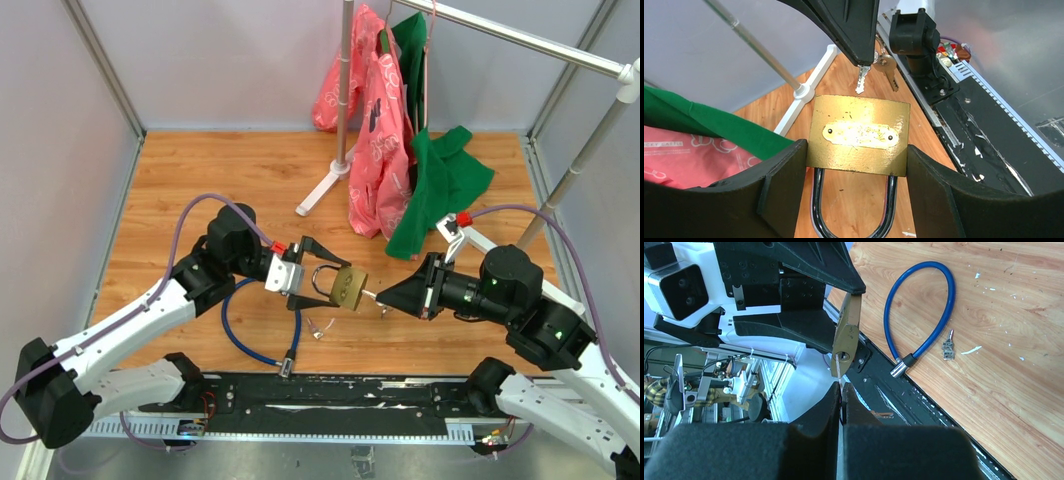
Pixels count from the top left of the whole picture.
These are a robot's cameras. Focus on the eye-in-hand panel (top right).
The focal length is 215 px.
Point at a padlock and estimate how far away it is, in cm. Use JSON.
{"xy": [859, 134], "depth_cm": 13.8}
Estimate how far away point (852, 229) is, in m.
0.38
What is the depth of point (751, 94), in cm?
80.1
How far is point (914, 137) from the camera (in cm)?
42.5
